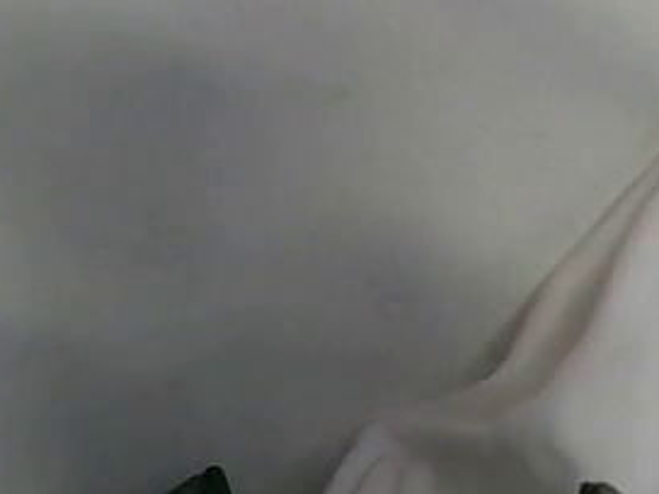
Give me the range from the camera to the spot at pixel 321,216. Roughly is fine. 14 cm
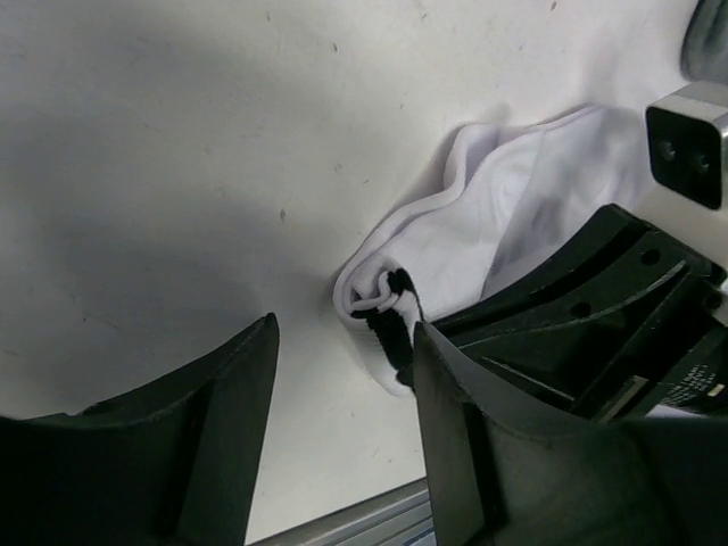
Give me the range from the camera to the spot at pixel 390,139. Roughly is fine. 16 cm
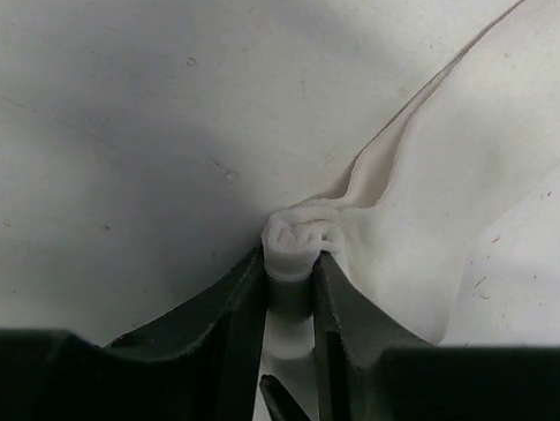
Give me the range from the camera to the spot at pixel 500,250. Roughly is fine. 24 cm
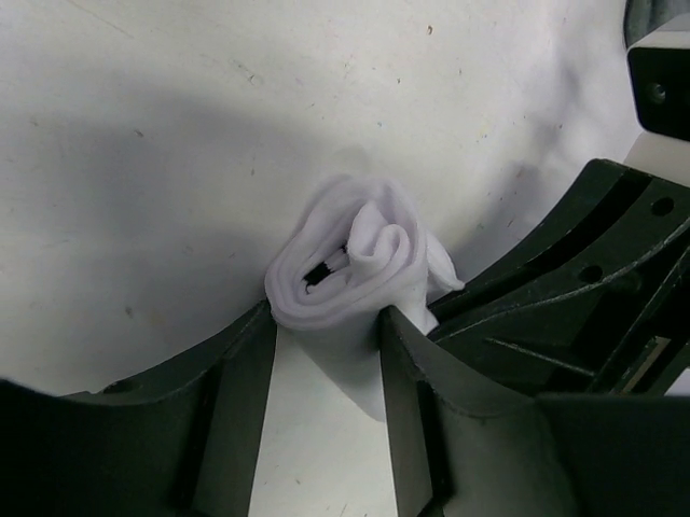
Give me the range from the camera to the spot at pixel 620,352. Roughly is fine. 16 cm
